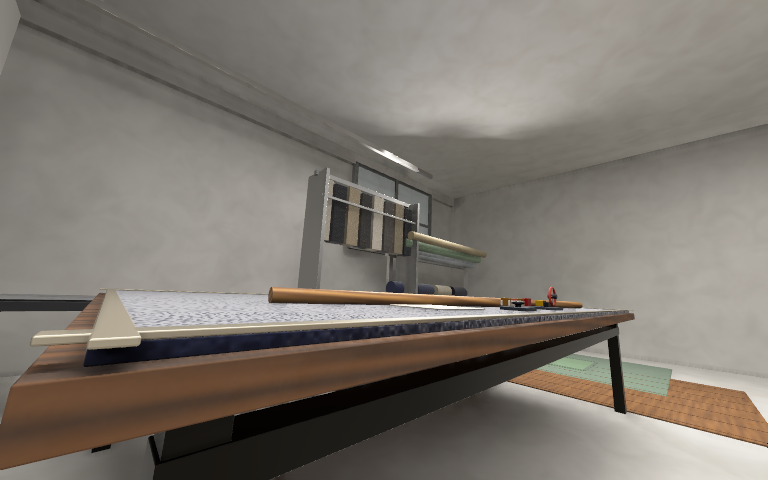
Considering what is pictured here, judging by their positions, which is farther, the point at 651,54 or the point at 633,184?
the point at 633,184

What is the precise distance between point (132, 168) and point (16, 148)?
797 millimetres

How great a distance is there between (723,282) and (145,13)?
308.90 inches

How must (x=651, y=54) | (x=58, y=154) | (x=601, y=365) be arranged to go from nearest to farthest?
(x=58, y=154), (x=651, y=54), (x=601, y=365)

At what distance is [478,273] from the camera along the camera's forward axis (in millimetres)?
6747

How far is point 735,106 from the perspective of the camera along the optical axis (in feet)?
12.050

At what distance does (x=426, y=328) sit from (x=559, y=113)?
462.8cm

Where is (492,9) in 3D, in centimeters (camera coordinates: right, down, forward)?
(99.5, -211.3, 258.3)

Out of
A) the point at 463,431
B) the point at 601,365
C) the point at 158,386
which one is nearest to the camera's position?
the point at 158,386

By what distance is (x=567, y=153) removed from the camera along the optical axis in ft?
16.483

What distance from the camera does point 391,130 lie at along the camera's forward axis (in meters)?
4.566

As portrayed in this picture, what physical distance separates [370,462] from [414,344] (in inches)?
54.82

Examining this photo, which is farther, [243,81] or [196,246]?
[196,246]

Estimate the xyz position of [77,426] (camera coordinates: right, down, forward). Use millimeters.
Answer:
(-213, 130, 196)

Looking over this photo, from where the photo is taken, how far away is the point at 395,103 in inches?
154.14

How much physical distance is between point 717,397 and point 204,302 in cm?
438.9

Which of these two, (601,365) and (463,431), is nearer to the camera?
(463,431)

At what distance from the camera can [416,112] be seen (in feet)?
13.410

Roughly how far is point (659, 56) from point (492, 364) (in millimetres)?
4104

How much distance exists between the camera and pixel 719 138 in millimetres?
4284

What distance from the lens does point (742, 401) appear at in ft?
8.610

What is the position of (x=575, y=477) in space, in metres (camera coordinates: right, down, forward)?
(0.945, 1.173, 1.391)

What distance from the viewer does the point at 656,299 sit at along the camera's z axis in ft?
14.740
